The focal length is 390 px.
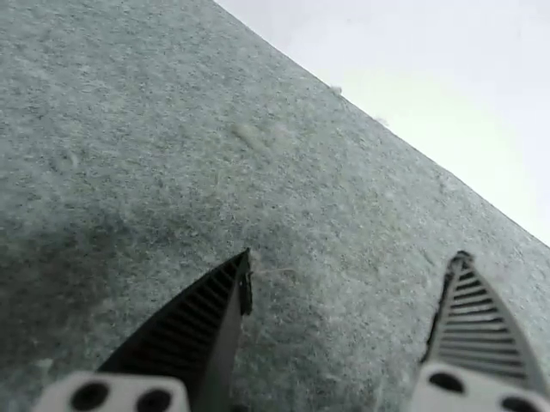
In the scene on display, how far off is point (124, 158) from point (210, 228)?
0.068m

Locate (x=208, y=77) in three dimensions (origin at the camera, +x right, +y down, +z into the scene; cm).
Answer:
(-5.8, -11.1, 33.3)

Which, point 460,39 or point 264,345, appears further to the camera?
point 460,39

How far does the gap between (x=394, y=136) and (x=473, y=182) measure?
4.28 inches

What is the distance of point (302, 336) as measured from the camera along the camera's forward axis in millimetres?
229

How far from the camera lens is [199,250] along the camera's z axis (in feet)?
0.749

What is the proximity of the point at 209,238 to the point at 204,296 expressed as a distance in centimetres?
12.9

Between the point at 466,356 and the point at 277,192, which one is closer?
the point at 466,356

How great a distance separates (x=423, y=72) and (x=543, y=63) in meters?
0.107

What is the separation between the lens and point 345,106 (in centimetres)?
42.6

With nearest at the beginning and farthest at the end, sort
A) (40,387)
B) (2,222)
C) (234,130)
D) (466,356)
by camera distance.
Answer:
(466,356) → (40,387) → (2,222) → (234,130)

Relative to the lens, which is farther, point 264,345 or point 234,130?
point 234,130

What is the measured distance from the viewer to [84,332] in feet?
0.570

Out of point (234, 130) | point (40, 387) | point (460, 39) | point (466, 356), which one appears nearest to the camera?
point (466, 356)

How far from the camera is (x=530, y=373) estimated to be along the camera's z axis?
0.248ft

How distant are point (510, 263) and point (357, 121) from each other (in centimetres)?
21.7

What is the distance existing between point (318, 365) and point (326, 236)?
9.7 cm

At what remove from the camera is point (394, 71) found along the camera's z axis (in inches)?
16.15

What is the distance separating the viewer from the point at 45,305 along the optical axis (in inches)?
6.78

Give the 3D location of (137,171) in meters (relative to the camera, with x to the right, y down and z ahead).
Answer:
(-0.085, -0.022, 0.239)

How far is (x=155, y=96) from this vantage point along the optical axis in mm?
287

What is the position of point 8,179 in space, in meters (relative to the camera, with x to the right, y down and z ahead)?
(-0.135, -0.014, 0.197)

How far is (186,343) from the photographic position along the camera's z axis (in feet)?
0.298
